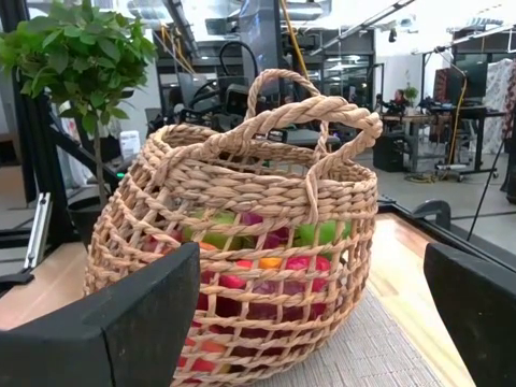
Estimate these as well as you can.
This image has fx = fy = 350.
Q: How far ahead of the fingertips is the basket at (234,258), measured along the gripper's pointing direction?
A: 0.136 m
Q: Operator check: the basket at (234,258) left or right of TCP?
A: left
